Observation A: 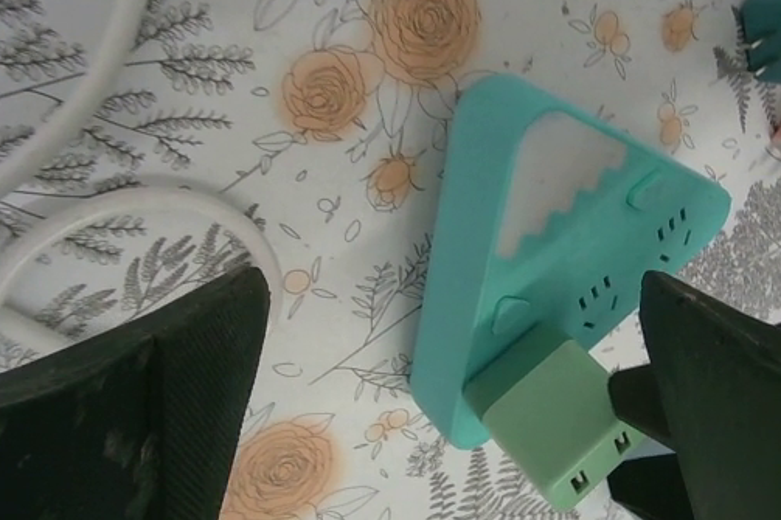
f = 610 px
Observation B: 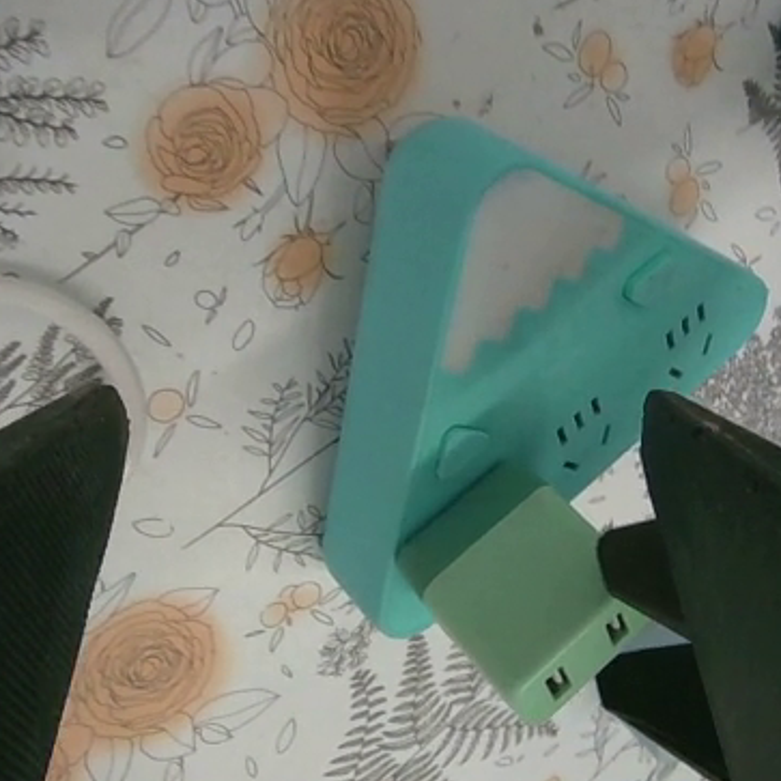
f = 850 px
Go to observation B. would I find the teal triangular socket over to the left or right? right
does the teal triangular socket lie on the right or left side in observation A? right
